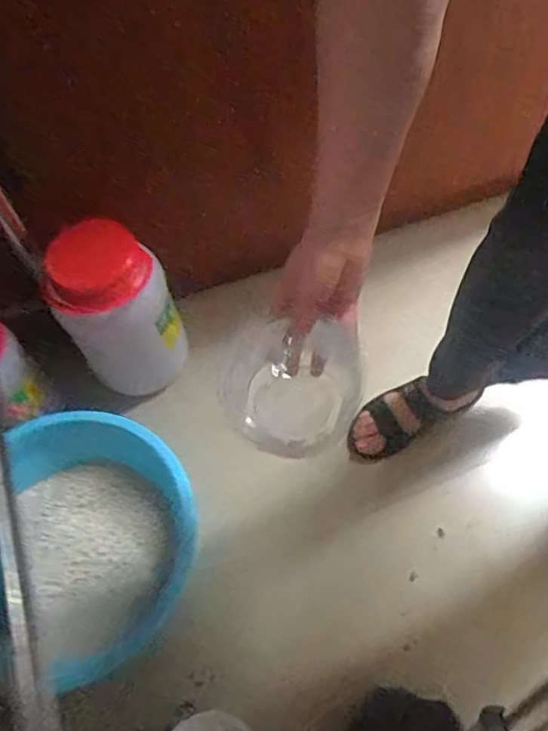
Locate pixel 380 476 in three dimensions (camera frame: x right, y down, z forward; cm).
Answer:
(17.2, 17.9, 94.8)

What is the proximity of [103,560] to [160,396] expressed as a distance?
291 millimetres

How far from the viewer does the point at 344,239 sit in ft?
1.650

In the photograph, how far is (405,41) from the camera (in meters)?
0.402

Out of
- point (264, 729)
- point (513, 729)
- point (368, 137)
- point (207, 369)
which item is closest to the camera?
point (513, 729)

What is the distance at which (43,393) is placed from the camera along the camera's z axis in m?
0.912

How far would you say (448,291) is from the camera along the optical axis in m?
1.142

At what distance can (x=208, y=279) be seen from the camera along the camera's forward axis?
1.064 metres

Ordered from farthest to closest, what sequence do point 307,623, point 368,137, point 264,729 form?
1. point 307,623
2. point 264,729
3. point 368,137

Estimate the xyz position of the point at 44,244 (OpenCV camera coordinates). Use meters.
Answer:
(-0.340, -0.179, 0.868)

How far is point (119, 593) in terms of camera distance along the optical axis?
32.73 inches

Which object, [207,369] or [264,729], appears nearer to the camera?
[264,729]

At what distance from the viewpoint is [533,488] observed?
39.65 inches

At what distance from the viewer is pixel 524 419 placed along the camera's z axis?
1.070 meters

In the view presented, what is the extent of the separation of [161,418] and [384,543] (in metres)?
0.427

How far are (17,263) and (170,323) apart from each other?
0.245 meters

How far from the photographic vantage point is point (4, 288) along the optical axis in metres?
0.834

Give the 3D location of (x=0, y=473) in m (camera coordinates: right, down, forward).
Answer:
(-0.196, 0.077, 0.419)

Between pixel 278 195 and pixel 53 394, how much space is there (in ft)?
1.731

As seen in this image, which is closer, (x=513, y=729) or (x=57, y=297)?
(x=513, y=729)

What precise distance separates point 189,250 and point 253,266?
0.421ft

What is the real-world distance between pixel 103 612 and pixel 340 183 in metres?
0.658

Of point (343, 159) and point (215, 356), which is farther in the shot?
point (215, 356)
